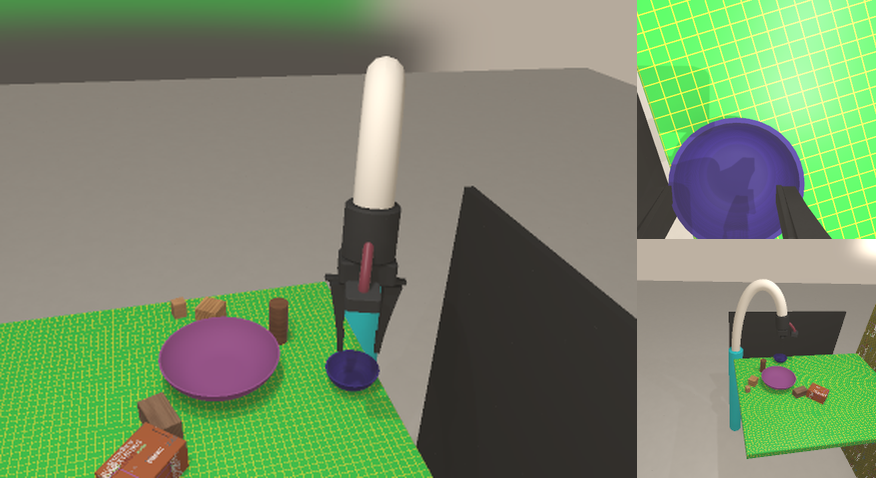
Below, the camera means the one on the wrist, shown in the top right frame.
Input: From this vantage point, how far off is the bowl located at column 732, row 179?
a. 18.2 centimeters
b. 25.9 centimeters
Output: a. 18.2 centimeters
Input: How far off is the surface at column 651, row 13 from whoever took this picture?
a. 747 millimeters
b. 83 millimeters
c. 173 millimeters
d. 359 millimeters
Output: c. 173 millimeters
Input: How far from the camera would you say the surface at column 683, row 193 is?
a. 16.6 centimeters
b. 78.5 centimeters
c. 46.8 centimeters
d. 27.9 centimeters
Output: a. 16.6 centimeters
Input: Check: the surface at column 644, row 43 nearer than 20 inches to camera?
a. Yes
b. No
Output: a. Yes
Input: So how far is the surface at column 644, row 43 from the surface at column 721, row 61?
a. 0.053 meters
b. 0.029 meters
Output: a. 0.053 meters
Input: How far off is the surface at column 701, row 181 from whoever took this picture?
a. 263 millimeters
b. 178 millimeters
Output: b. 178 millimeters
